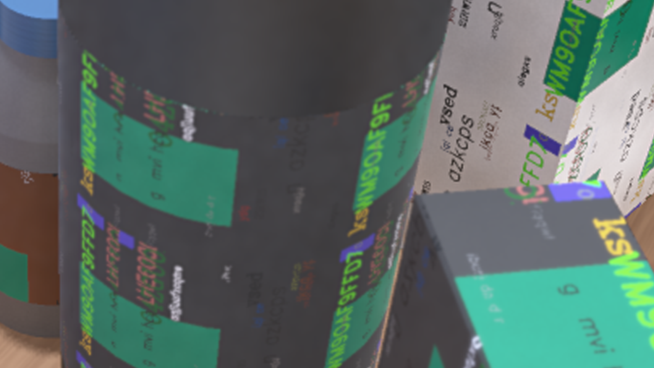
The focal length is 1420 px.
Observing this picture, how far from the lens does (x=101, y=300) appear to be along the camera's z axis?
340 mm

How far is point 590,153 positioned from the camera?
0.439 metres

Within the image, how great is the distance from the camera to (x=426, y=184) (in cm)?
46.3

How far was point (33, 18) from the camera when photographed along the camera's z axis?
36.8 cm

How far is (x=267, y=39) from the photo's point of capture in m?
0.274

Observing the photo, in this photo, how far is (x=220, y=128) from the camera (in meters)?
0.289

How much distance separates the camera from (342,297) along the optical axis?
0.336 metres

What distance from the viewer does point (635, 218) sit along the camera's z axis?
51.3cm
